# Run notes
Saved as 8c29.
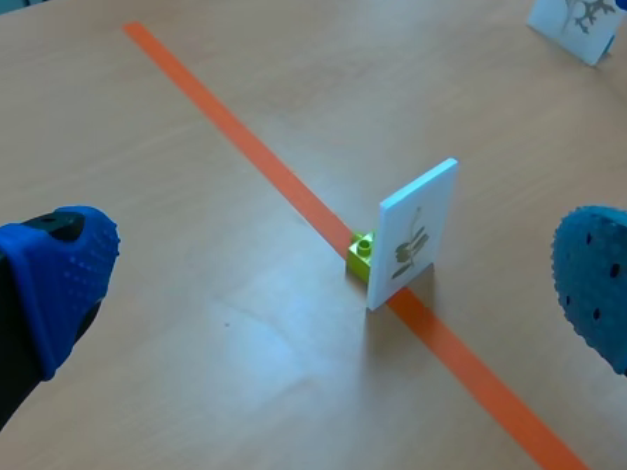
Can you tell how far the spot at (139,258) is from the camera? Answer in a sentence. The spot at (139,258) appears at a camera distance of 36.2 cm.
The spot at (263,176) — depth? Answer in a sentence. The photo places the spot at (263,176) at a depth of 40.9 cm.
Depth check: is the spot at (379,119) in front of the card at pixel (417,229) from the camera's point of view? nope
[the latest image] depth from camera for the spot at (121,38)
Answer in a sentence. The camera sees the spot at (121,38) at a depth of 50.4 cm.
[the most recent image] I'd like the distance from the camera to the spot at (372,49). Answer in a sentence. The spot at (372,49) is at a depth of 50.5 cm.
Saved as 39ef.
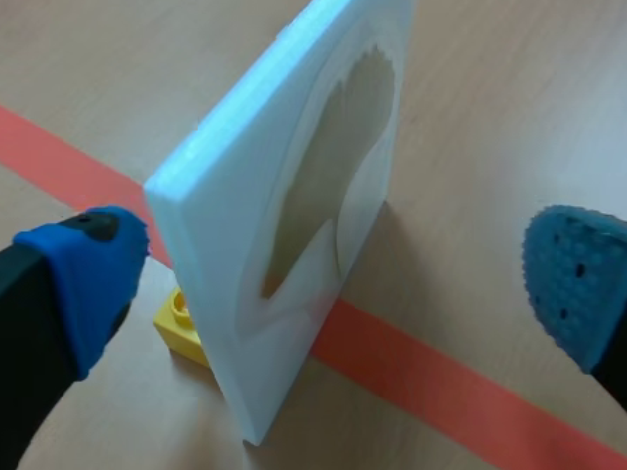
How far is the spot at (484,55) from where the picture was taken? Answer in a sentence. The estimated depth of the spot at (484,55) from the camera is 20.5 cm.
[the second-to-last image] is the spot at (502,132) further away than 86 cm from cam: nope
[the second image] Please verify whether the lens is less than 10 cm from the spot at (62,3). nope
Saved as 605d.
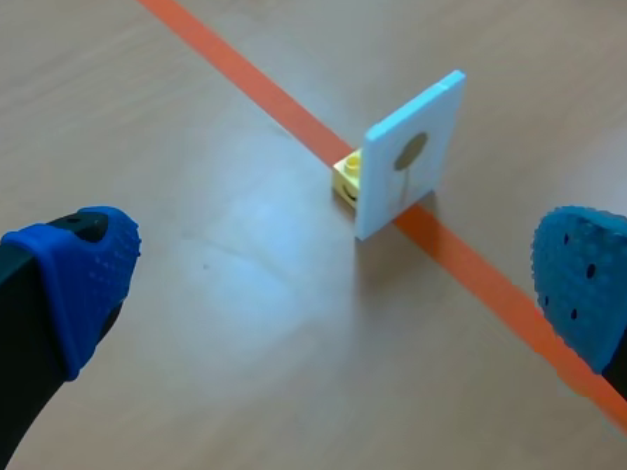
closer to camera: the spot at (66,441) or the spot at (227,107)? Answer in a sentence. Weighing the spot at (66,441) against the spot at (227,107) for camera distance, the nearer is the spot at (66,441).
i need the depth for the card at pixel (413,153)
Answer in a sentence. Relative to the camera, the card at pixel (413,153) sits at a depth of 25.7 cm.
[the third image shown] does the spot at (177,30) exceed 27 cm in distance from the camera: yep
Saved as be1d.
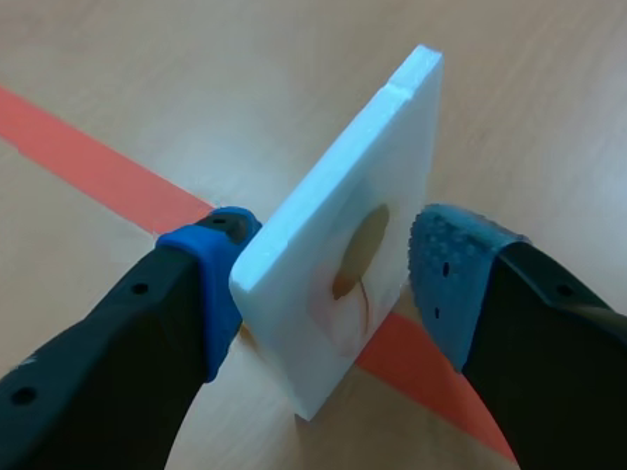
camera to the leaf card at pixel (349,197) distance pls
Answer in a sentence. The range from the camera to the leaf card at pixel (349,197) is 10.6 cm.
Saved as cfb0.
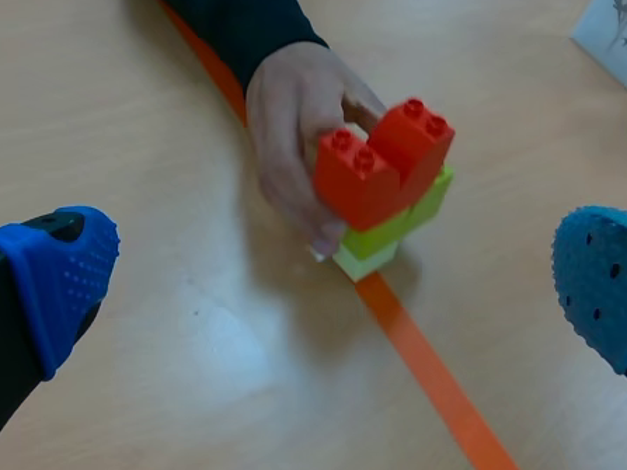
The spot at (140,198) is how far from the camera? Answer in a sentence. The scene depth at the spot at (140,198) is 33.9 cm.
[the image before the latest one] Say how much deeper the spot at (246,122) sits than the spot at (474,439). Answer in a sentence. The spot at (246,122) is more remote from the camera than the spot at (474,439) by 5.4 cm.
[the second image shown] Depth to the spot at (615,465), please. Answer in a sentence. The distance from the camera to the spot at (615,465) is 13.7 cm.
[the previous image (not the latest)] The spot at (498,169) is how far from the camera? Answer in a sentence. In camera coordinates, the spot at (498,169) has a depth of 17.8 cm.
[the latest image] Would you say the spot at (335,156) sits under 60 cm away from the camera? yep
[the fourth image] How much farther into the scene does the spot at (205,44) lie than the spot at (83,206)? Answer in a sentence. The spot at (205,44) sits deeper in the scene than the spot at (83,206), by 3.5 cm.
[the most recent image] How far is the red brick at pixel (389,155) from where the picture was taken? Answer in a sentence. In camera coordinates, the red brick at pixel (389,155) has a depth of 25.7 cm.
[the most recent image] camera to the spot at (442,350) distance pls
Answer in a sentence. Looking through the camera, the spot at (442,350) is about 31.1 cm away.
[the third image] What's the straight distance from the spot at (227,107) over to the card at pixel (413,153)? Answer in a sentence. Measured in 3D, the distance from the spot at (227,107) to the card at pixel (413,153) is 12.3 cm.
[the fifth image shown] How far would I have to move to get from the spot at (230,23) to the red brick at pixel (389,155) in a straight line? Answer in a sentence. distance from the spot at (230,23) to the red brick at pixel (389,155) is roughly 17.6 cm
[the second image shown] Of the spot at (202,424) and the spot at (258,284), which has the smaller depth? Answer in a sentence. Between the spot at (202,424) and the spot at (258,284), the one closer to the camera is the spot at (258,284).
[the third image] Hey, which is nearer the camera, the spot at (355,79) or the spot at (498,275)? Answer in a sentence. Comparing how far the spot at (355,79) and the spot at (498,275) are from the camera, the nearer is the spot at (498,275).
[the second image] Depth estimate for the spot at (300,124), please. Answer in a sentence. The spot at (300,124) sits 8.7 cm from the camera.
